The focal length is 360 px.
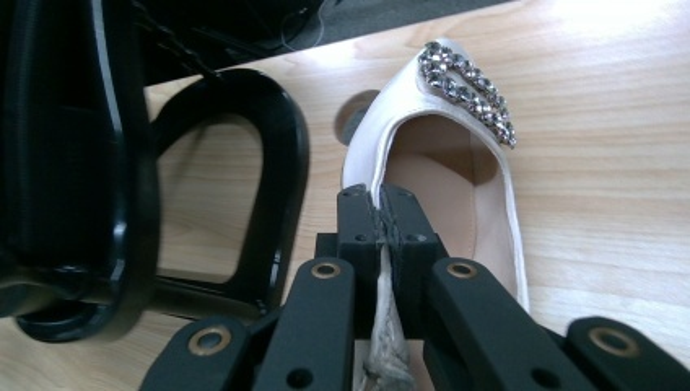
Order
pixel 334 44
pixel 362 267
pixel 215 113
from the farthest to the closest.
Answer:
pixel 215 113 → pixel 334 44 → pixel 362 267

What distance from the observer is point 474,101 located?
158 mm

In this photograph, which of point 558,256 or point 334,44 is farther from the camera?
point 334,44

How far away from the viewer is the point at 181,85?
43.3 centimetres

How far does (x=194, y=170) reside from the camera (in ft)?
1.147

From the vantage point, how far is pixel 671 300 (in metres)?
0.145

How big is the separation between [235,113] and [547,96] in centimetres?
27.1

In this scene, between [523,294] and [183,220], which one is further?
[183,220]

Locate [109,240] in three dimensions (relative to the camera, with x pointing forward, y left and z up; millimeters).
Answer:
(151, 101, -19)

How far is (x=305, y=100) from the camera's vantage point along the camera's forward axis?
307 millimetres

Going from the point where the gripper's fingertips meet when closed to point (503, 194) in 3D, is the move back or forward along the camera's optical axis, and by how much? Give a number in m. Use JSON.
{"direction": "forward", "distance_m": 0.062}

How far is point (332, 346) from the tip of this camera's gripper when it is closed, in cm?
6.2

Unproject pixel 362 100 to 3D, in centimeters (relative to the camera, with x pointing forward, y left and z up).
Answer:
(28.1, -1.4, 7.5)

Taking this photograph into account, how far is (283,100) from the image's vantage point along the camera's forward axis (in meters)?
0.301

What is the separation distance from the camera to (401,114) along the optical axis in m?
0.134

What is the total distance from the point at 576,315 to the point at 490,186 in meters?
0.069

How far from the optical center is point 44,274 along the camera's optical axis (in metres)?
0.134

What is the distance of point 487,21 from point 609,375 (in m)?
0.251

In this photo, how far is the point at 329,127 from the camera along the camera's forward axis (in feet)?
0.919

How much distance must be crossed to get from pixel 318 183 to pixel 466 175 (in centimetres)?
11.4

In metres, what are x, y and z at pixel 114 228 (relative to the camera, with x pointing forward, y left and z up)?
(0.150, 0.098, -0.014)

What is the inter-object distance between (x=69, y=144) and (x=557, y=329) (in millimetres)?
229

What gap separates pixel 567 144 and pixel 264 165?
205 millimetres

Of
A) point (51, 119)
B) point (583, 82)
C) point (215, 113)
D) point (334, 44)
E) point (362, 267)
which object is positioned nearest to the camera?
point (362, 267)

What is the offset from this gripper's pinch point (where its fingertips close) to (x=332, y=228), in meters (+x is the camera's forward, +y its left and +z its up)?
(0.128, 0.017, -0.016)

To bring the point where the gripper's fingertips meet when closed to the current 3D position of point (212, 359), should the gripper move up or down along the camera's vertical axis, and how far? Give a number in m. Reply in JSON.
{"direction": "down", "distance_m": 0.018}
